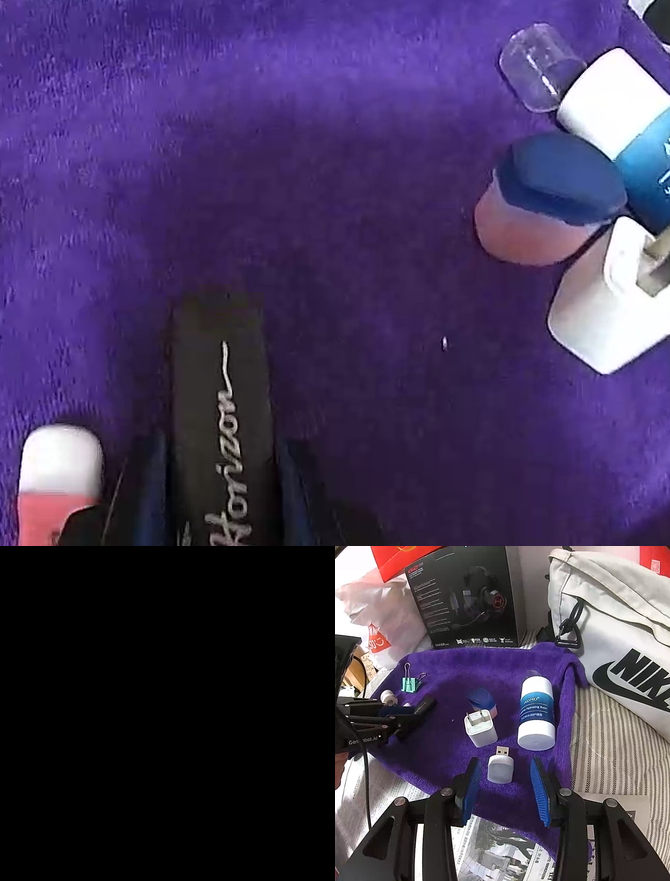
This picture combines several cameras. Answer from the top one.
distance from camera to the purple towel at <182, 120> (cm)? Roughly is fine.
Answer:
Around 17 centimeters
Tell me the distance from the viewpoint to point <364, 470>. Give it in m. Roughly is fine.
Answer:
Around 0.13 meters
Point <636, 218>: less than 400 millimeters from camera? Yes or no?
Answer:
Yes
